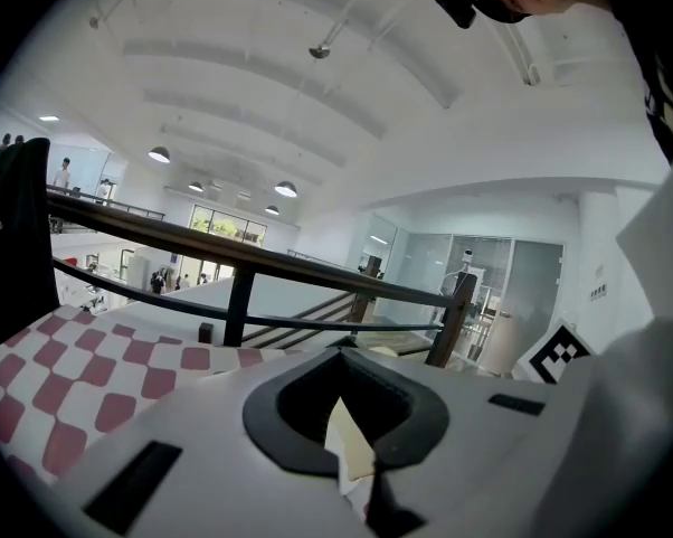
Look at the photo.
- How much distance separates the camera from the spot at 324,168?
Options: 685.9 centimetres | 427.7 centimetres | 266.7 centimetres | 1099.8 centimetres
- 427.7 centimetres
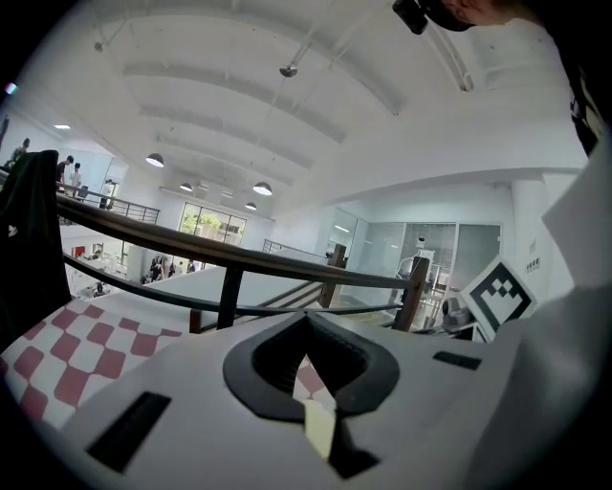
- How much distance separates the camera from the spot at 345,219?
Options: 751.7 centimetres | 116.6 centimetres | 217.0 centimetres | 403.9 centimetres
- 403.9 centimetres
